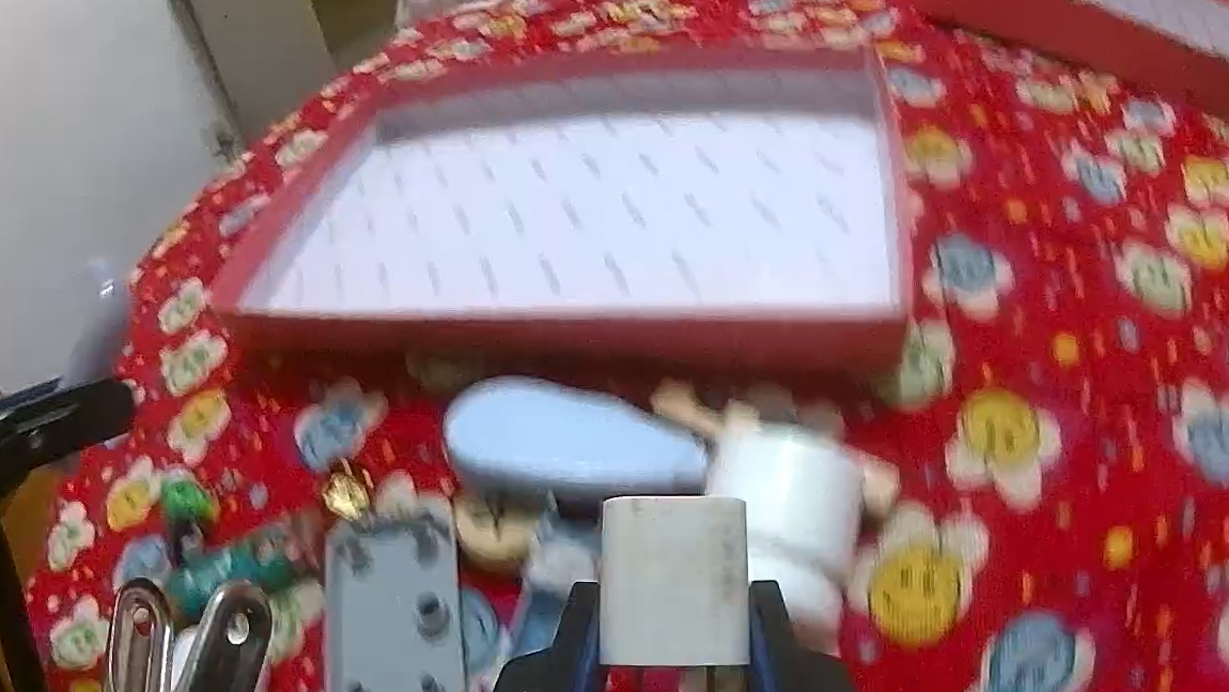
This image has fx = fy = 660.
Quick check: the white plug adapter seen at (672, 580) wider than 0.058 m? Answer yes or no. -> no
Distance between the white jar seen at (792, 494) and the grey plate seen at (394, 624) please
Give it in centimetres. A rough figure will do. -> It's about 12 cm.
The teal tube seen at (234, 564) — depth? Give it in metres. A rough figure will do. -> I'd say 0.19 m.
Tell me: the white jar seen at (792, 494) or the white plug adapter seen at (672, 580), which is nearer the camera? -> The white plug adapter, I think.
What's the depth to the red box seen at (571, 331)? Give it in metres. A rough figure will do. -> 0.20 m, roughly.
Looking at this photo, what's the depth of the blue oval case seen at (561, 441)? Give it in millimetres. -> Depth: 186 mm.
